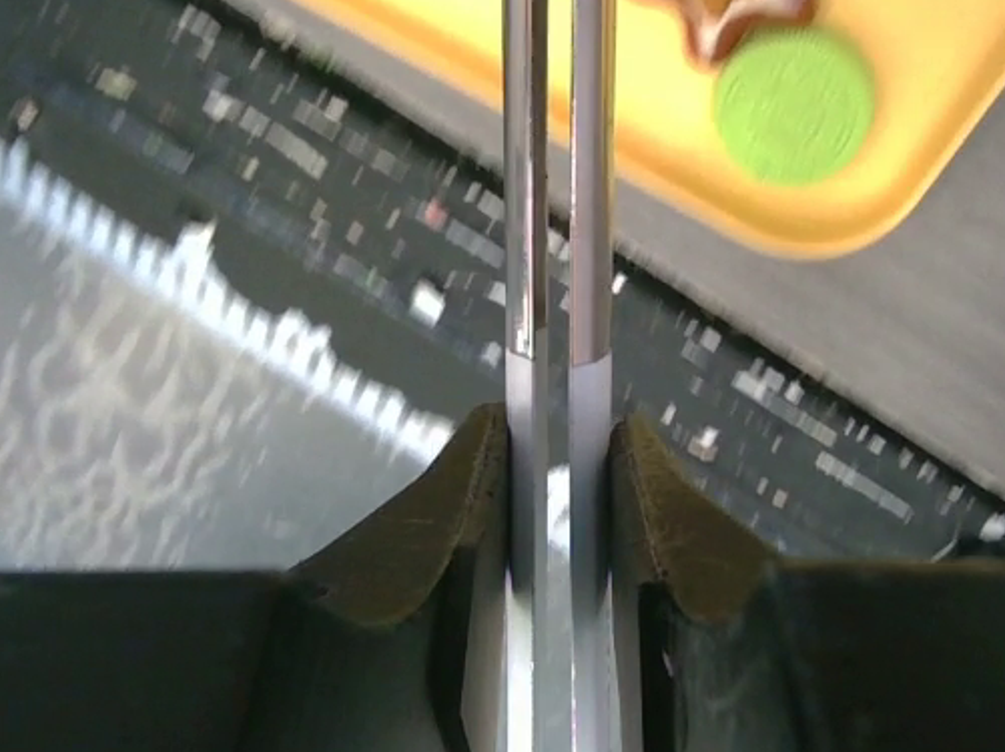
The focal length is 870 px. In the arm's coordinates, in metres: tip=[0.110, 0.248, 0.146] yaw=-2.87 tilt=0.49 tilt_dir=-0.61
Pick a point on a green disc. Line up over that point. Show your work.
Green disc: at (793, 105)
Going straight down, the gripper lands at: (706, 185)
Gap right in the image ≈ 0.023 m
Gap up in the image ≈ 0.027 m
Image right, in the arm's axes = (cos(yaw), sin(yaw)) = (cos(-2.87), sin(-2.87)) = (-0.963, -0.268)
Image up, in the arm's axes = (-sin(yaw), cos(yaw)) = (0.268, -0.963)
Move = gap right × image right + gap up × image up = 0.023 × (-0.963, -0.268) + 0.027 × (0.268, -0.963) = (-0.015, -0.032) m
Goal = tip + move = (0.110, 0.248) + (-0.015, -0.032) = (0.095, 0.216) m
Distance to move = √((-0.015)² + (-0.032)²) = 0.035 m
Lined up before the move (within 0.02 m)? 0.035 ≥ 0.02, so no
